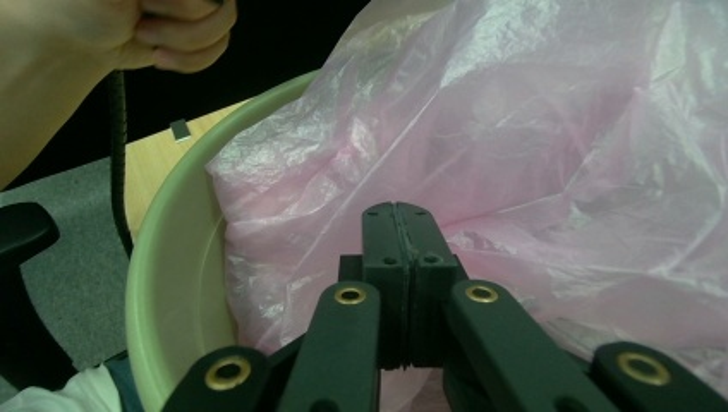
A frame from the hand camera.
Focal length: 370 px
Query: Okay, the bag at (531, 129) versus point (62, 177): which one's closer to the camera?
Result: the bag at (531, 129)
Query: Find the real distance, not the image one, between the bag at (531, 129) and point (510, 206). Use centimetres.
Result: 3.0cm
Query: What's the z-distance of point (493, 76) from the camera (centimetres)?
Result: 14.6cm
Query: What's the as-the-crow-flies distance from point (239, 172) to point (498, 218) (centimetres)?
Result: 11.0cm
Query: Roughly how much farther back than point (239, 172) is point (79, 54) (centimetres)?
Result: 2.5cm
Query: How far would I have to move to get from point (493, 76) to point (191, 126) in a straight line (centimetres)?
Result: 47.9cm
